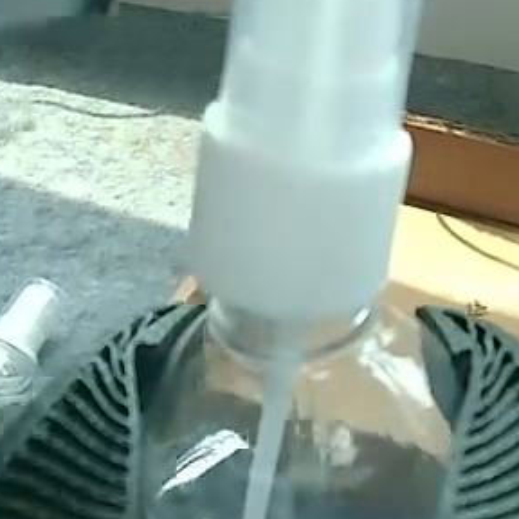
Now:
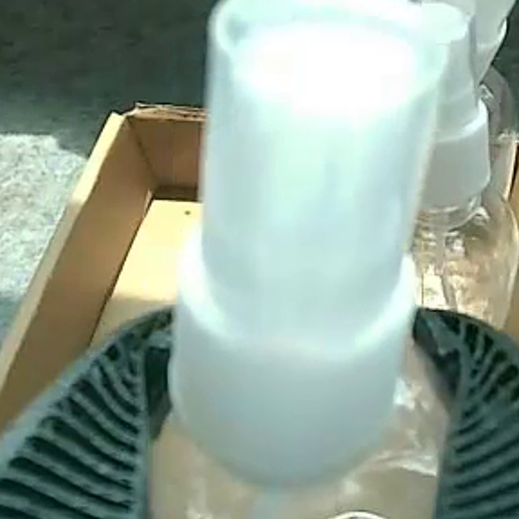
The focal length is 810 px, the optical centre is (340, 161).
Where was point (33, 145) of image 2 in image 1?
hidden
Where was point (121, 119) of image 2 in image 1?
hidden
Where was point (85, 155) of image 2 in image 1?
hidden
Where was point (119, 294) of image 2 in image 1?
hidden
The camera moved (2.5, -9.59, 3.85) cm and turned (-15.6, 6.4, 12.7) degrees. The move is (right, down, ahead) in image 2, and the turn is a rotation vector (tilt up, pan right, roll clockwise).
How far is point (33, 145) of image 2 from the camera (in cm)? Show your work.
In image 1: hidden, so can't triangulate
Depth ≈ 33.9 cm
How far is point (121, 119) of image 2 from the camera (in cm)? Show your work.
In image 1: hidden, so can't triangulate
Depth ≈ 29.0 cm
